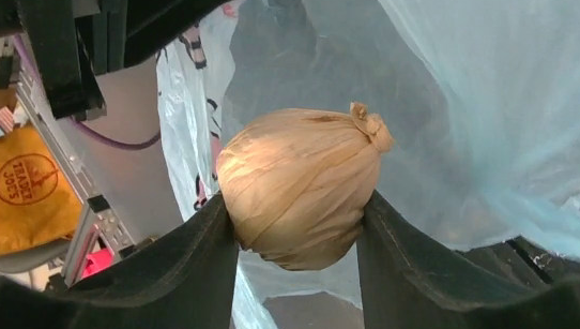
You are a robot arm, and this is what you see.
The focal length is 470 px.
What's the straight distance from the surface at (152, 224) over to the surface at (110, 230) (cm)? about 12.5 centimetres
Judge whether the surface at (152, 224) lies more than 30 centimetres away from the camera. yep
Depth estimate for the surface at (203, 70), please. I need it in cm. about 19.7 centimetres
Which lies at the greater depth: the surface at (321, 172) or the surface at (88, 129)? the surface at (88, 129)
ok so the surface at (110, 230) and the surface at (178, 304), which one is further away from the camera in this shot the surface at (110, 230)
